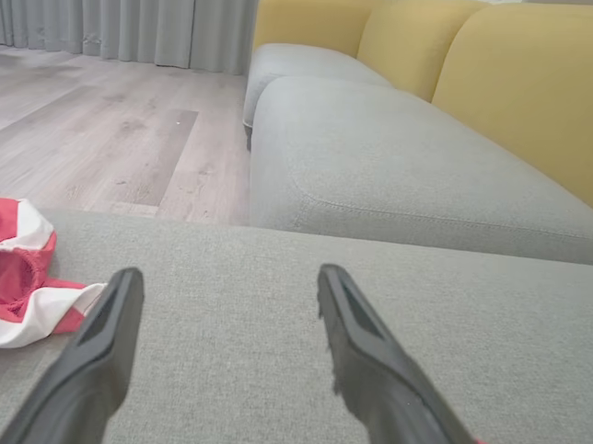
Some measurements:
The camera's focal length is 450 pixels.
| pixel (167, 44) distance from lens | 3576 millimeters |
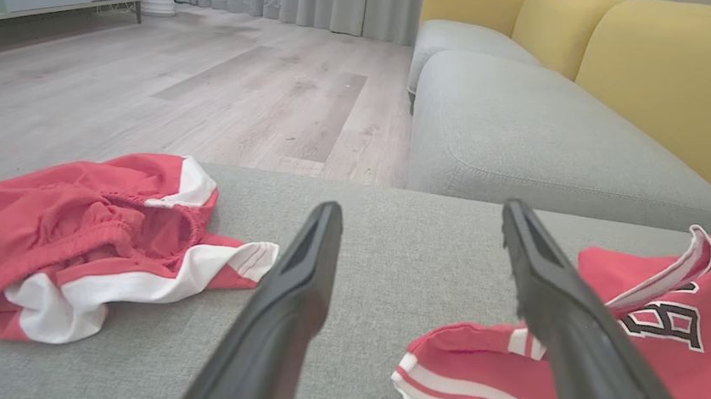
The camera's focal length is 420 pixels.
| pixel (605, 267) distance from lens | 285 millimeters |
